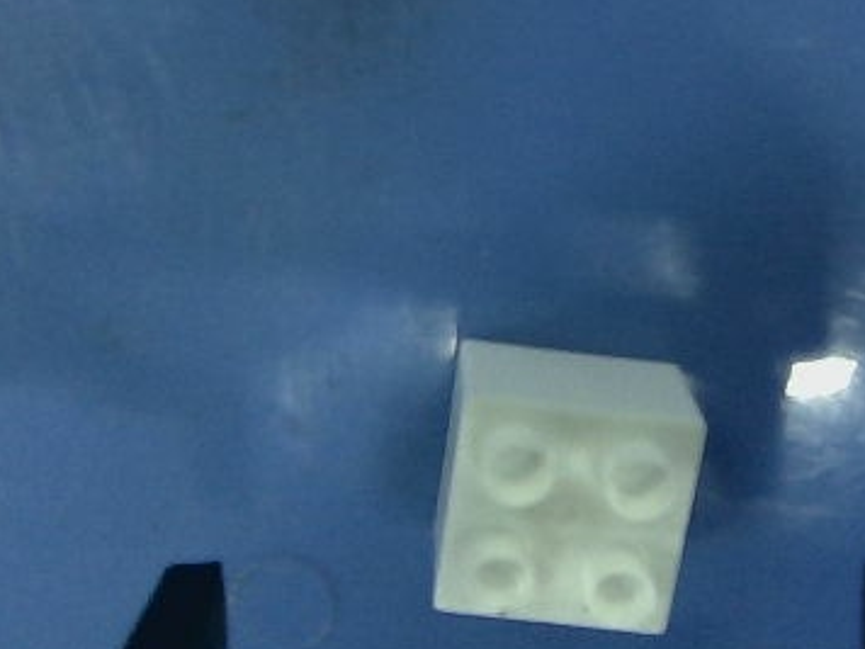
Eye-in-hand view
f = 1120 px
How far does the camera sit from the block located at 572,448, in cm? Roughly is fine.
16 centimeters
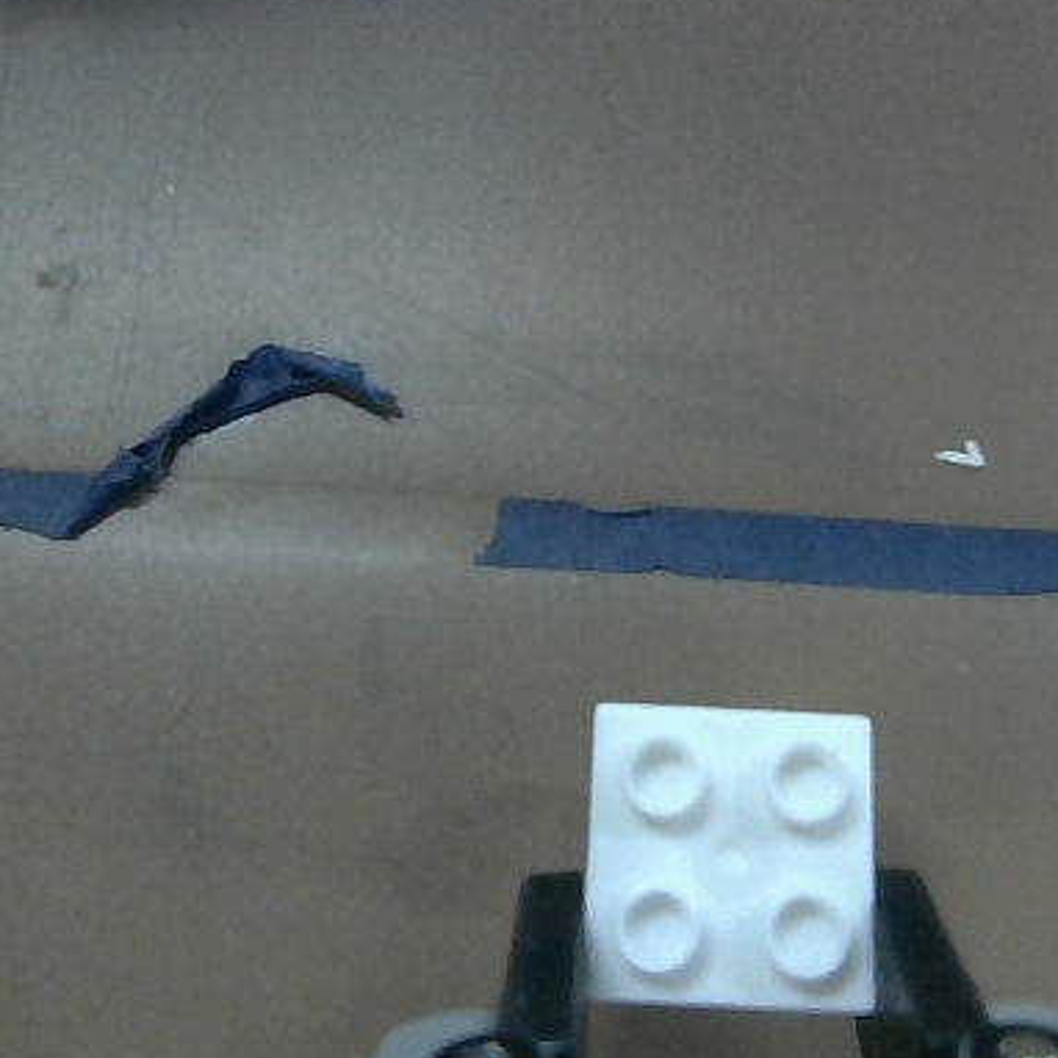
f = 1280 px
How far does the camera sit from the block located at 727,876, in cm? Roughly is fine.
14 centimeters
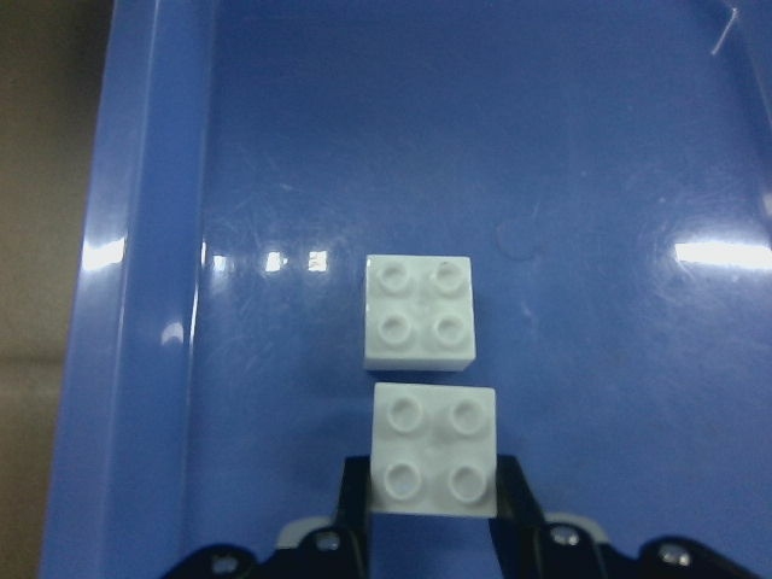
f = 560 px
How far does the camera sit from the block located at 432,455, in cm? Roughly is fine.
14 centimeters
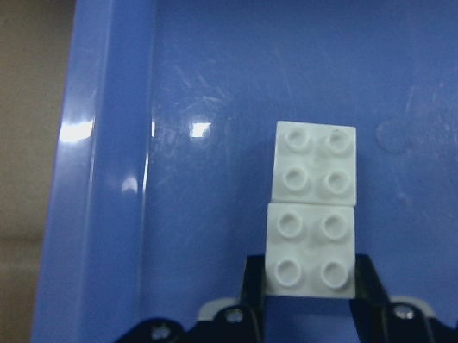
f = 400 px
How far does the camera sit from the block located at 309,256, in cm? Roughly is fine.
14 centimeters
